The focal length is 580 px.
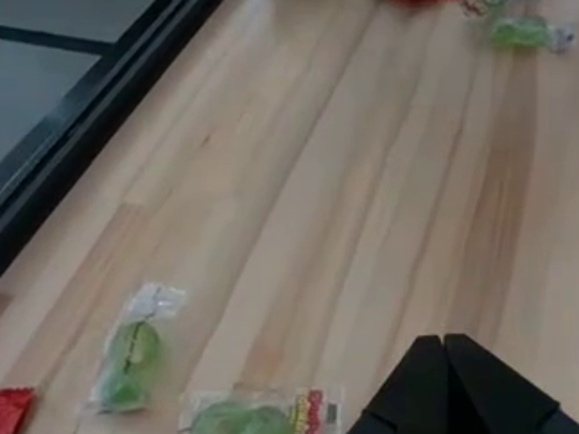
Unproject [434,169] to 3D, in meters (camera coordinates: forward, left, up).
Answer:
(0.355, -0.091, 0.030)

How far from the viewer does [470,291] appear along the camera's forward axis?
294 mm

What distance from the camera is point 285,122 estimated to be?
403mm

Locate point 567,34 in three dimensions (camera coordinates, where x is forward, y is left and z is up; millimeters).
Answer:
(424, -211, 139)

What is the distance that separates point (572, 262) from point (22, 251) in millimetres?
312

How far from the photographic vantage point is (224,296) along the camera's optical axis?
318 mm

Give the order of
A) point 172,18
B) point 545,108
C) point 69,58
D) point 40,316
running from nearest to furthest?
point 40,316, point 545,108, point 172,18, point 69,58

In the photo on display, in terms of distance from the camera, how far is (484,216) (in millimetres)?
325

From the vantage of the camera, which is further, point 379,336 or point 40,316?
point 40,316

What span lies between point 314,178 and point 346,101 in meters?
0.075

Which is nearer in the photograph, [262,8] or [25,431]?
[25,431]

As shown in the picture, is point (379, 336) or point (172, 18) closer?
point (379, 336)

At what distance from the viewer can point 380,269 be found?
31.3cm

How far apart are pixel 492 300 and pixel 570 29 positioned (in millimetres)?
258

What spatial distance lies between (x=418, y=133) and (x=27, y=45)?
202.7cm

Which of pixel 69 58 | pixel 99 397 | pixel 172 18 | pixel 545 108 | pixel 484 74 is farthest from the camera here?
pixel 69 58

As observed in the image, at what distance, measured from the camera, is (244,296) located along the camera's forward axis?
316mm

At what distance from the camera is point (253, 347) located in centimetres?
29.5

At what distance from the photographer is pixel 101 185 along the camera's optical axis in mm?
388

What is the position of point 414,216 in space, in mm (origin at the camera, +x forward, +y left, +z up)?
(333, -74, 1)

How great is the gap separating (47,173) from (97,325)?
0.363 feet

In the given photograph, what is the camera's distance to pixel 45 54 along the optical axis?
2.063 m

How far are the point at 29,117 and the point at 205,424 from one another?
1776 millimetres
